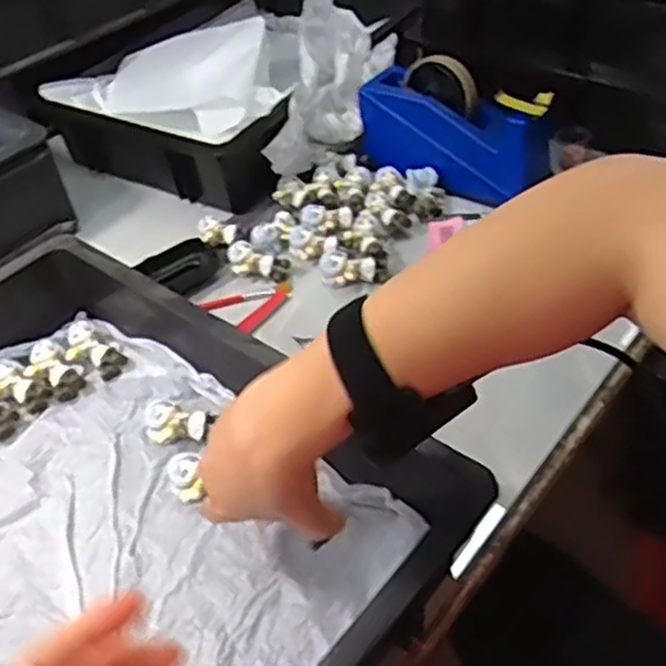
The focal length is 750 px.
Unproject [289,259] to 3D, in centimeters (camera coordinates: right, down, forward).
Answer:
(-4.1, -6.9, 70.4)

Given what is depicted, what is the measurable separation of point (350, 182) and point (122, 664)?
1.850 feet

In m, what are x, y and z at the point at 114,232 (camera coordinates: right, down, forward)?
(-0.244, -0.112, 0.832)

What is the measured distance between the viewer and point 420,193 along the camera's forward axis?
72.5 cm

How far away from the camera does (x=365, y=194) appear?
745mm

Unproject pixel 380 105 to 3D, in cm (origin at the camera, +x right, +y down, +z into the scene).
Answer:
(4.7, -22.5, 73.3)

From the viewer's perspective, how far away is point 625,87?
65.1 cm

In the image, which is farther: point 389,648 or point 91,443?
point 91,443

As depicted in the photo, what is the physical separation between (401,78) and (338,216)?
14.5cm

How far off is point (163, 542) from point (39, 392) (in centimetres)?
18.8

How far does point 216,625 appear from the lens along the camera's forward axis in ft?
1.520

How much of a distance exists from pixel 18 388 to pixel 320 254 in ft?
0.936

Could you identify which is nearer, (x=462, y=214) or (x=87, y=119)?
(x=462, y=214)

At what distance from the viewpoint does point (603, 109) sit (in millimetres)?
674

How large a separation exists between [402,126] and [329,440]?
1.488ft

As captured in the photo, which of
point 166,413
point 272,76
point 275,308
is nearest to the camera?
point 166,413

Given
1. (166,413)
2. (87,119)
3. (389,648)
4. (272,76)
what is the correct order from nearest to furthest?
(389,648), (166,413), (87,119), (272,76)

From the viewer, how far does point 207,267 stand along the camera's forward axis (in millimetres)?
718

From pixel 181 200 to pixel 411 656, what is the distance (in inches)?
21.11

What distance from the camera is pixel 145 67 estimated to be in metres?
0.867

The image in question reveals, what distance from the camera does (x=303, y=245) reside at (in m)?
0.704

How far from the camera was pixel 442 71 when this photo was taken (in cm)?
69.4
